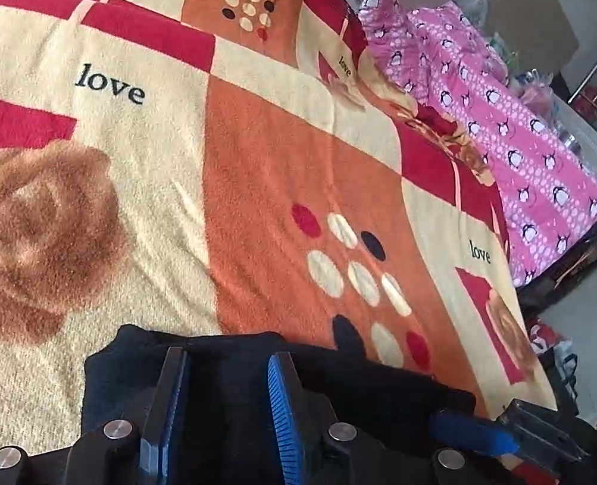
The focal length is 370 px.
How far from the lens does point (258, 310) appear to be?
0.194 meters

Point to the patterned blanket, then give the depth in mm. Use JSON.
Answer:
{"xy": [111, 174], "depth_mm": 191}

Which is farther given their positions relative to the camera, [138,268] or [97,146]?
[97,146]

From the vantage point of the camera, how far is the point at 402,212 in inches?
15.73

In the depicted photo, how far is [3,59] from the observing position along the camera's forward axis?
0.575 ft

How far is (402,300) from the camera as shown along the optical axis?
29.1cm

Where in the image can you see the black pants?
[259, 424]

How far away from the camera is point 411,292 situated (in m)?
0.310

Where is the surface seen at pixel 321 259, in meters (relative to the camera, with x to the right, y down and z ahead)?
(0.016, 0.012, 0.259)

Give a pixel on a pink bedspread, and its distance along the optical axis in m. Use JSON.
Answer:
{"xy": [515, 115], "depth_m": 0.949}

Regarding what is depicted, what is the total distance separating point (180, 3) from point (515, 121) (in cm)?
97.3

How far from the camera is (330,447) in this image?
2.88 inches

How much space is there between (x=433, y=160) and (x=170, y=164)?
1.223 ft

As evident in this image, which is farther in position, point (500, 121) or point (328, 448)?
point (500, 121)

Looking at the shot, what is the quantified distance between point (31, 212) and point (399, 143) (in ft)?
1.321

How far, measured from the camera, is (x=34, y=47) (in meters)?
0.194

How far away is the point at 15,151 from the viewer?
0.158m

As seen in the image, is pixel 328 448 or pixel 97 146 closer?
pixel 328 448

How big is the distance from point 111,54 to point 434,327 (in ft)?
1.142

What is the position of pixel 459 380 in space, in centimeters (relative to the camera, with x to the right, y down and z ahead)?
(14.1, 10.9, 27.1)
